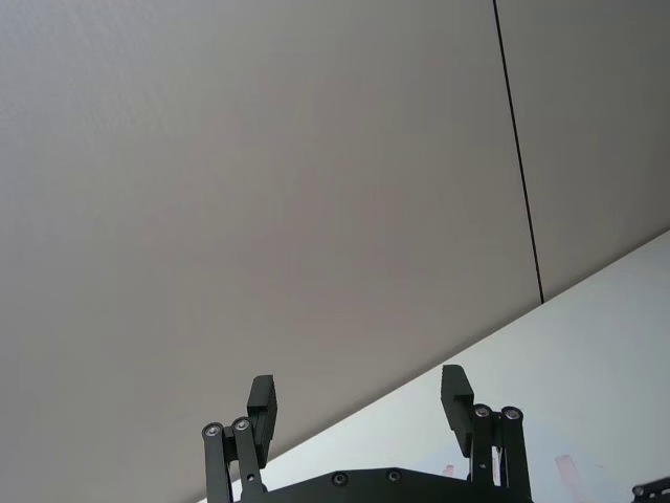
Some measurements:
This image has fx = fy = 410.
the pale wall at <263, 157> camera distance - 36.1 cm
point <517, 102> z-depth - 46.5 cm
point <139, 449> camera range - 35.2 cm
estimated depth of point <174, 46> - 32.2 cm
